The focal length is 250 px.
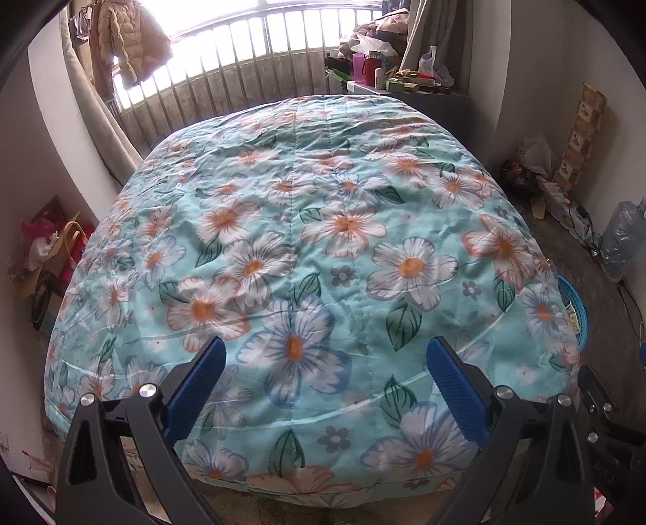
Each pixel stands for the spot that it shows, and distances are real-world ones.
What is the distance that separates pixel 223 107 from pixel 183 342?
240.9cm

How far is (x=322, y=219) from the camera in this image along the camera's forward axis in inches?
8.60

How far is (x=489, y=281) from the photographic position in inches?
6.48

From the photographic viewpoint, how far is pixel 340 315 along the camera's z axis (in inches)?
6.44

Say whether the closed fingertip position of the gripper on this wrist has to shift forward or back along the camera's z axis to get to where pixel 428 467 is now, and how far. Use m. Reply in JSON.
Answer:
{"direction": "back", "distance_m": 0.024}

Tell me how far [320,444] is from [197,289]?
0.147 meters

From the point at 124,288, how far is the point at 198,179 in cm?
17.9

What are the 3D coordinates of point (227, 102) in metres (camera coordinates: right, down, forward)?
(-0.878, -1.545, 1.768)

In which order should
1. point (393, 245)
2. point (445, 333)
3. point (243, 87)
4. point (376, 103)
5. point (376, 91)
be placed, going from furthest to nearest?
point (243, 87)
point (376, 91)
point (376, 103)
point (393, 245)
point (445, 333)

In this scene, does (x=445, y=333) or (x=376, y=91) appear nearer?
(x=445, y=333)

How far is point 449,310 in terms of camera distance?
15.8 cm

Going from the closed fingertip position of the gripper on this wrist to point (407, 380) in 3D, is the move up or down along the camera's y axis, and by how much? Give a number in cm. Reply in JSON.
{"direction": "down", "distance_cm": 3.3}

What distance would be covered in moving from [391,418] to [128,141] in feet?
6.007

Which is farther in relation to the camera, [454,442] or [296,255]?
[296,255]

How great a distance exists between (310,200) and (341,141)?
0.138 meters

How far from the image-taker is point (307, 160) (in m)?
0.288

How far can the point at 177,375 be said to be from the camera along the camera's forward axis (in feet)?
0.251

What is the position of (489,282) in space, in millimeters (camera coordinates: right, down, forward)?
(130, 9, 164)

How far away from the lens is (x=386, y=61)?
1.099 metres

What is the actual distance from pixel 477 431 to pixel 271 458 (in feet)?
0.378

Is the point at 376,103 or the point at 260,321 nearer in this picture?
the point at 260,321

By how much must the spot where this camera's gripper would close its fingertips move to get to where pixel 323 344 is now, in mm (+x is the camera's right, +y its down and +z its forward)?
(0, 12, 23)

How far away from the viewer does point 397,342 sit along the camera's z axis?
0.496 feet

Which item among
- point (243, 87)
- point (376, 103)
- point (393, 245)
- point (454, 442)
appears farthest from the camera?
point (243, 87)

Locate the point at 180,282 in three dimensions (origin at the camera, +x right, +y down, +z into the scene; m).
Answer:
(-0.123, 0.010, 0.188)

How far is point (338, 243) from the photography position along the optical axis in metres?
0.199

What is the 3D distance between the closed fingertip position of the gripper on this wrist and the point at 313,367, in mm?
30
